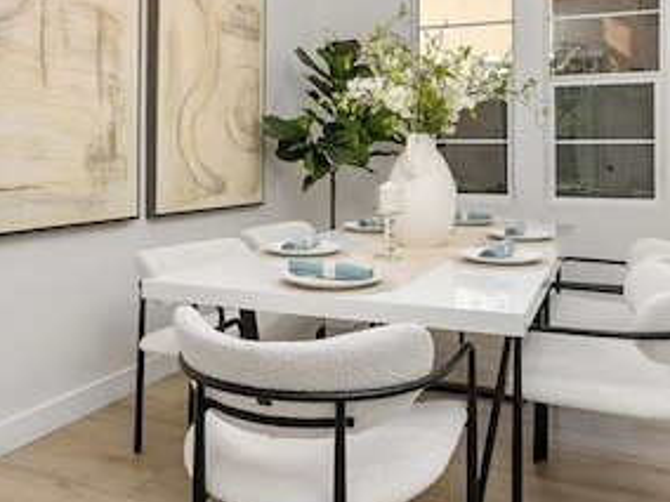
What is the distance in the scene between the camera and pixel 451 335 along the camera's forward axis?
4.18m

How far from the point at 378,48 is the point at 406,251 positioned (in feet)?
2.57

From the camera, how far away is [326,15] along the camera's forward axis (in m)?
4.92

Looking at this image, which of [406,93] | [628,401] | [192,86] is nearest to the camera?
[628,401]

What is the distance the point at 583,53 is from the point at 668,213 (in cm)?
115

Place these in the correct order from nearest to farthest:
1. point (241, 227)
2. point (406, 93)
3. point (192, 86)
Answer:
point (406, 93) < point (192, 86) < point (241, 227)

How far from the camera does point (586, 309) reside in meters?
2.74

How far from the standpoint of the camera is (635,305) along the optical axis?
7.67ft

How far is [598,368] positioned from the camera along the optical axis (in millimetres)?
2231

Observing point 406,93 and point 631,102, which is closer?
point 406,93

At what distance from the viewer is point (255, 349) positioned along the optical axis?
1.40m

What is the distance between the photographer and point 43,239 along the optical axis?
2816 mm

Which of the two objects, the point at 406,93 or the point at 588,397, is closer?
the point at 588,397

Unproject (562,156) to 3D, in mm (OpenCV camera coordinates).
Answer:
(1505, -641, 4541)

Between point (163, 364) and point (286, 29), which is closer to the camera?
point (163, 364)

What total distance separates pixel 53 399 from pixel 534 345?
1.94 meters

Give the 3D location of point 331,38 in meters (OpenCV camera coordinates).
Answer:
(-0.03, -1.56, 4.90)

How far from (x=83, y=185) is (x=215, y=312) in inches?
31.1

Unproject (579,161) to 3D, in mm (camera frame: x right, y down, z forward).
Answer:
(1600, -605, 4507)

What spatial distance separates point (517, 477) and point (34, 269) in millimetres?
1950

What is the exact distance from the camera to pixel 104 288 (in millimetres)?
3183

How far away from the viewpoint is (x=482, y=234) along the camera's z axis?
301 cm

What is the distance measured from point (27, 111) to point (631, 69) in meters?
3.57
